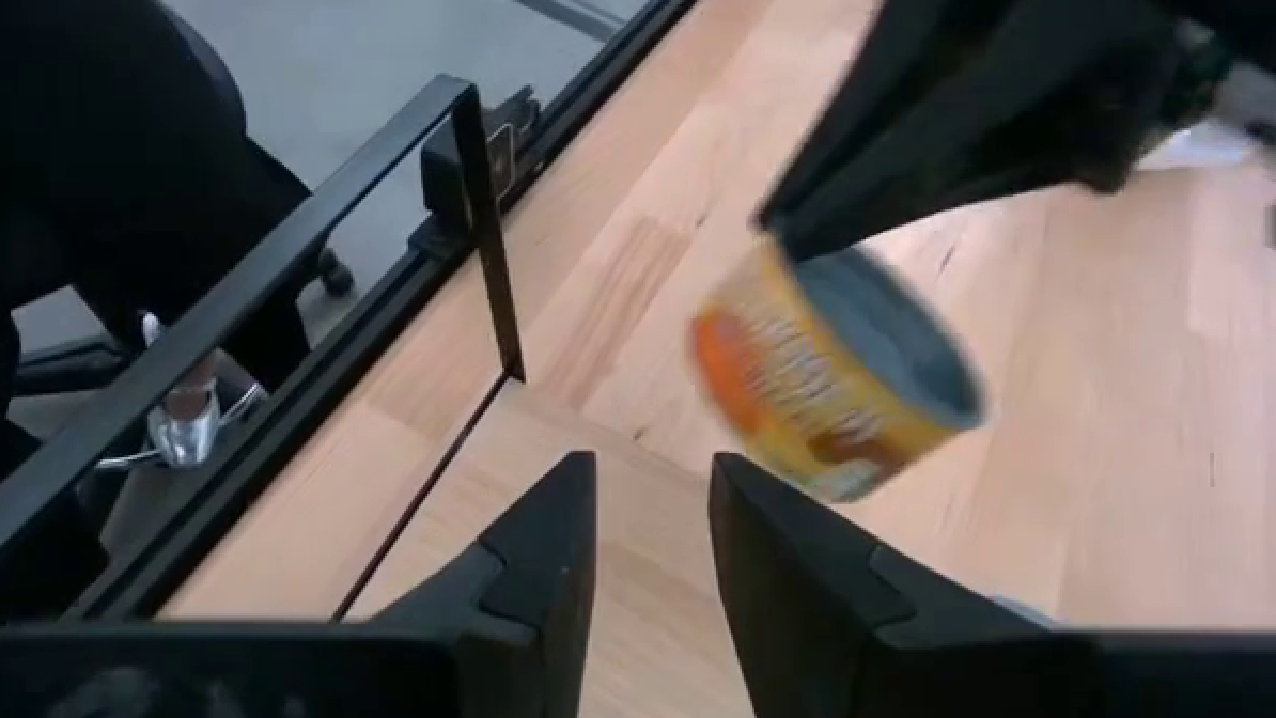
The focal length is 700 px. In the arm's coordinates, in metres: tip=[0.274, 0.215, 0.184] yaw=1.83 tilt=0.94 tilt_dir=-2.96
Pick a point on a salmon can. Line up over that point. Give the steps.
Salmon can: pixel (841, 385)
Spot straight below the gripper: (560, 685)
Offset right in the image ≈ 0.042 m
Offset up in the image ≈ 0.030 m
Image right, in the arm's axes = (cos(yaw), sin(yaw)) = (cos(1.83), sin(1.83)) = (-0.256, 0.967)
Image up, in the arm's axes = (-sin(yaw), cos(yaw)) = (-0.967, -0.256)
Move = offset right · image right + offset up · image up = 0.042 · (-0.256, 0.967) + 0.030 · (-0.967, -0.256) = (-0.040, 0.033) m
New position = tip + move = (0.274, 0.215) + (-0.040, 0.033) = (0.234, 0.248) m
Distance to move = √((-0.040)² + 0.033²) = 0.052 m
Lined up before moving (within 0.02 m)? 0.052 ≥ 0.02, so no
